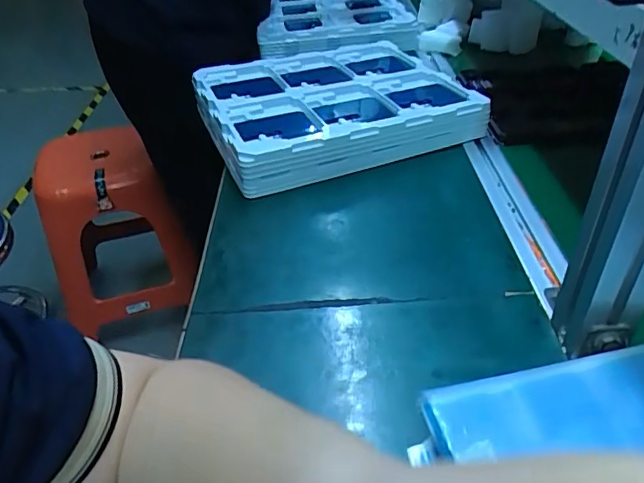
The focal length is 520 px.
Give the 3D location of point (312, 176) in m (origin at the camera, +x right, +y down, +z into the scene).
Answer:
(-0.011, -0.074, 0.592)

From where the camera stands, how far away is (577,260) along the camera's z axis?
14.32 inches

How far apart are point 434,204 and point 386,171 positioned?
0.077 meters

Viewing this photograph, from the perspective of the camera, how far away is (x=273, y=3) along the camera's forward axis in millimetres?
1261

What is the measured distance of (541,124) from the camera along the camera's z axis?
0.668 metres

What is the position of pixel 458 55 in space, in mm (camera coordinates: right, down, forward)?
(241, -327, 909)

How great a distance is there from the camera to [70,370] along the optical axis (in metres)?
0.236

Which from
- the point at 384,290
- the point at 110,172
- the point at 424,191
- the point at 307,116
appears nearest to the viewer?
the point at 384,290

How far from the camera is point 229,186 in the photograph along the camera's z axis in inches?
24.49

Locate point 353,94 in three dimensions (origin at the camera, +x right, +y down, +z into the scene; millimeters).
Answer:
(42, -195, 685)

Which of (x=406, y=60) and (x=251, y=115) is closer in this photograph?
(x=251, y=115)

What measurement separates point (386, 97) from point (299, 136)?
171 mm

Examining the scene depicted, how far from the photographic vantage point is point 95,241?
1.519 metres

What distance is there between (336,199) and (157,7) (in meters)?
0.492

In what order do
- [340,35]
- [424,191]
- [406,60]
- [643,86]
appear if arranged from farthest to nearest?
[340,35]
[406,60]
[424,191]
[643,86]

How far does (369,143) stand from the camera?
1.954 feet

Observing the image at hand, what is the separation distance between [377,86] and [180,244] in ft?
2.265

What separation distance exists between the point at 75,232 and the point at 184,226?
0.789ft

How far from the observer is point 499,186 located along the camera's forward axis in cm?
58.0

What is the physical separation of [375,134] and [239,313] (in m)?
0.274

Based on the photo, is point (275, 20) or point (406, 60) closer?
point (406, 60)

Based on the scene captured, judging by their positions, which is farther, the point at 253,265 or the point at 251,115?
the point at 251,115

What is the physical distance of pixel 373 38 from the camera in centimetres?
85.2
